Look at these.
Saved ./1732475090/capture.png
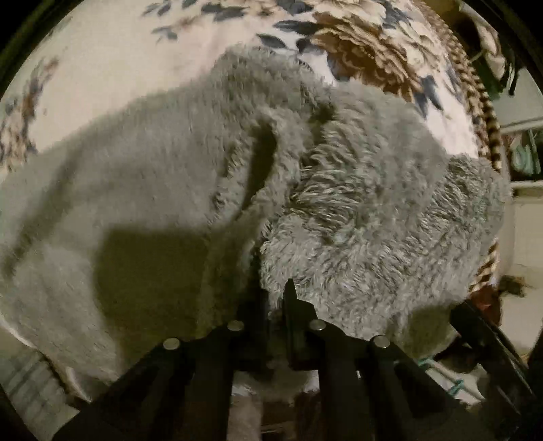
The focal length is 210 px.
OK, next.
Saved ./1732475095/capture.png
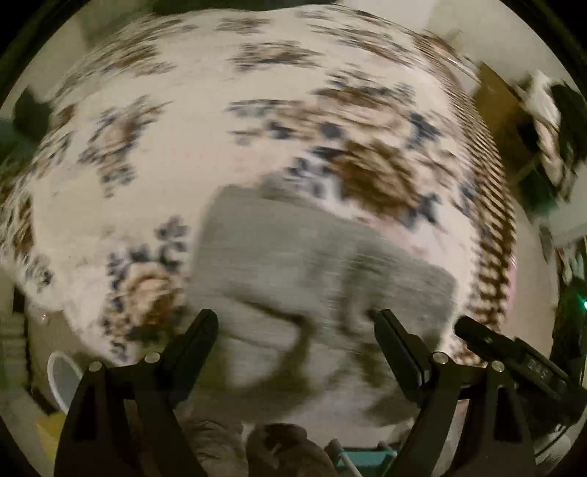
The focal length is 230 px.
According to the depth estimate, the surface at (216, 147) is 28.1 centimetres from the camera.
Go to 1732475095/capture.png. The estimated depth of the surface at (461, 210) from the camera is 31.4 centimetres.
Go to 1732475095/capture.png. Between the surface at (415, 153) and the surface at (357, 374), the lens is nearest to the surface at (357, 374).
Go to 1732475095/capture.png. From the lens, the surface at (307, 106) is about 32.0 centimetres away.
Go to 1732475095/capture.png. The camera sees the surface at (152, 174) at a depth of 26.0 centimetres.
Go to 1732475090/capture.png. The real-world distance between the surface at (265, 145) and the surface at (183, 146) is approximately 5.2 centimetres.
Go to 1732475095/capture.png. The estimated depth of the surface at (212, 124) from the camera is 29.0 centimetres.
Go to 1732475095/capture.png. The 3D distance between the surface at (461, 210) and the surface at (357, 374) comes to 32.2 centimetres.
